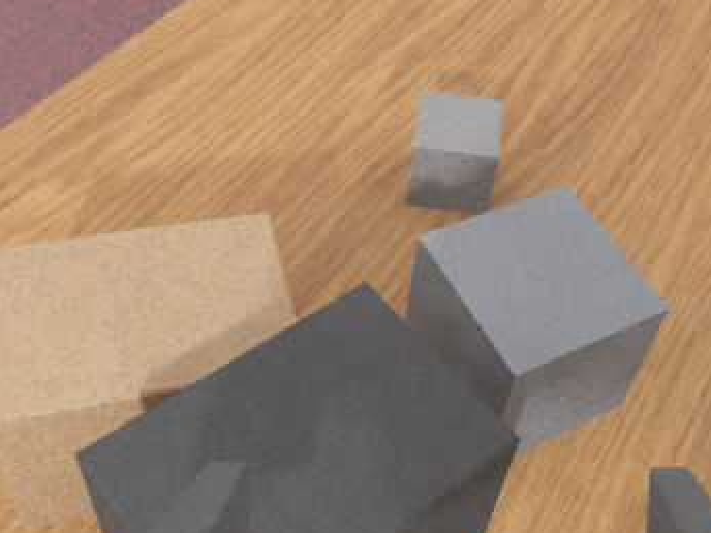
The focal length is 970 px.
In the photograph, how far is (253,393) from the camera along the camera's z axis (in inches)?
8.13

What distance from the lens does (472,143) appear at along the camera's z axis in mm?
334

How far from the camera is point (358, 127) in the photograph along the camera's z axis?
1.246 feet

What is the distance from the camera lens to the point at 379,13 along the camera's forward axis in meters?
0.427

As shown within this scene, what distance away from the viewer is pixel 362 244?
0.342 metres

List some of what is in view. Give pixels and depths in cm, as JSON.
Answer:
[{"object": "cube", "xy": [536, 312], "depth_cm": 26.1}, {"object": "box", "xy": [325, 500], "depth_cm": 19.2}, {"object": "block", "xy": [455, 151], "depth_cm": 33.1}]

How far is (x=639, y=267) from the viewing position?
1.121 feet

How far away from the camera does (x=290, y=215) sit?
348 mm

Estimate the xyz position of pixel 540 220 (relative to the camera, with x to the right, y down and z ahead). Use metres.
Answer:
(0.055, -0.014, 0.282)

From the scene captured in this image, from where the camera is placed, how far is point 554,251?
0.902 feet
